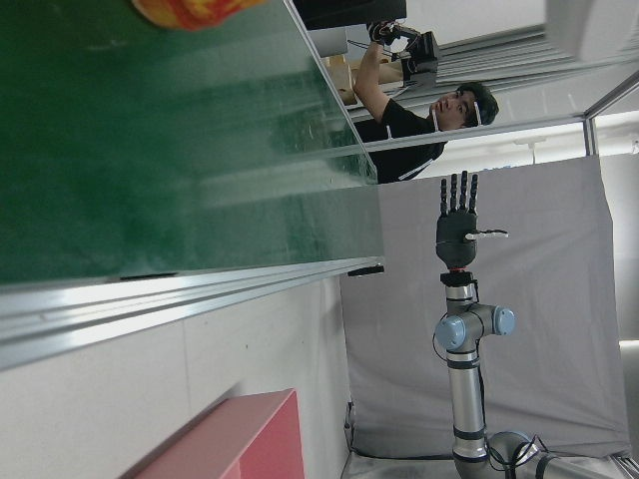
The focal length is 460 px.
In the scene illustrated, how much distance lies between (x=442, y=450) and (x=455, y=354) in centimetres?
64.0

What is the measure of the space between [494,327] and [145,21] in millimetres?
1197

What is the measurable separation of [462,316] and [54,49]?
1179mm

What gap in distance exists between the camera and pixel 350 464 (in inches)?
59.92

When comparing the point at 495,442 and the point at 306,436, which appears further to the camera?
the point at 495,442

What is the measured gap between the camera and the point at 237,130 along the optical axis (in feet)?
0.902

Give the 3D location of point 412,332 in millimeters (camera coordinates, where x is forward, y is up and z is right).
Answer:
(1699, -346, 339)

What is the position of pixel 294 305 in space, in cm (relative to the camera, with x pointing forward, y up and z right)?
(110.2, -16.0, -6.4)

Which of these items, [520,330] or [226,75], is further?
[520,330]

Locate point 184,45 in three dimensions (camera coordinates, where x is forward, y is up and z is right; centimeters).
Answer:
(21.5, 9.1, -6.4)

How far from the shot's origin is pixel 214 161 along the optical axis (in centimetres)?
23.7

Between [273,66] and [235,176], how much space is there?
148mm

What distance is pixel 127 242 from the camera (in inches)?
6.21

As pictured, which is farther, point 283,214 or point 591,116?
point 591,116

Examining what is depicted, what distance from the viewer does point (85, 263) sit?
0.137m

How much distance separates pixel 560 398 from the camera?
1.579m

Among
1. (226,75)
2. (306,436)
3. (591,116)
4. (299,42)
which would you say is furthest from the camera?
(591,116)

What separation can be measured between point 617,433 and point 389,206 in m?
1.088

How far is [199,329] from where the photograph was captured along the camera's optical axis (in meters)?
0.639

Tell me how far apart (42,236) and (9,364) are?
0.034m

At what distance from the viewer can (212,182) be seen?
231 millimetres

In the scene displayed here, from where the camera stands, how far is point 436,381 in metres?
1.685

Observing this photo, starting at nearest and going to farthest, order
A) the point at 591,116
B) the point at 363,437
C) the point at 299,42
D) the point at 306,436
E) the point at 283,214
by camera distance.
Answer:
the point at 283,214 < the point at 299,42 < the point at 306,436 < the point at 591,116 < the point at 363,437
